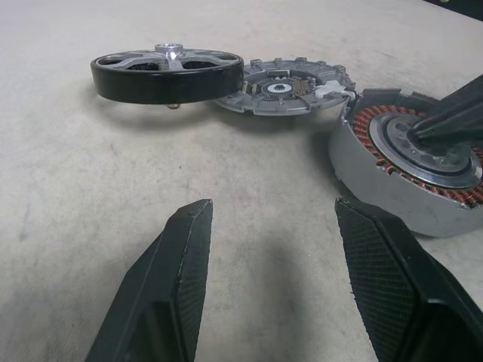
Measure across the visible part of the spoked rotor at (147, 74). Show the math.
Real size ≈ 8.0 cm
Edges: (92, 74), (243, 74)
Size in pixels = 243 − 92 = 151 px
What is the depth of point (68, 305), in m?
0.10
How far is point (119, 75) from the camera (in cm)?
14.2
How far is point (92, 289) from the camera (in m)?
0.10
